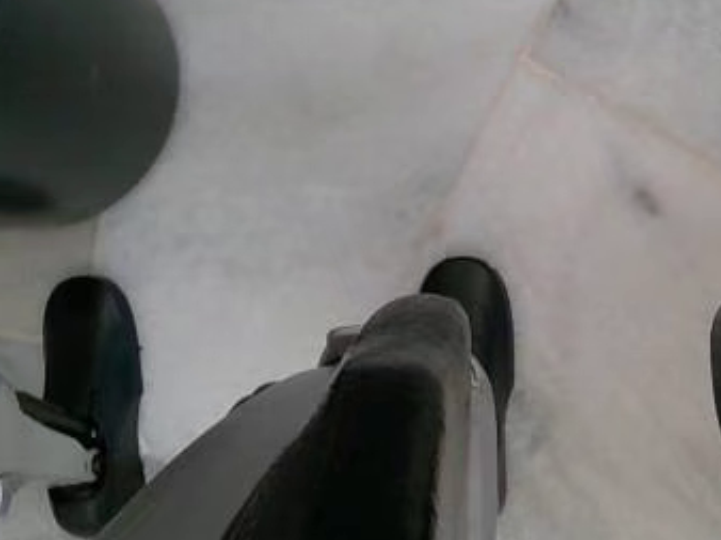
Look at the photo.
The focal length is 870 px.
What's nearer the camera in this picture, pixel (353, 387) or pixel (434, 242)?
Pixel (353, 387), by the look of it.
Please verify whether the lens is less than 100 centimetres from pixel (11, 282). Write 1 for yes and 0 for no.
1
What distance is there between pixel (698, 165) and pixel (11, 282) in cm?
Looks like 53.6 centimetres.
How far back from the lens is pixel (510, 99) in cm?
Depth: 63.3 centimetres.
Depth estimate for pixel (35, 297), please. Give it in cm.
Around 71.3 centimetres.
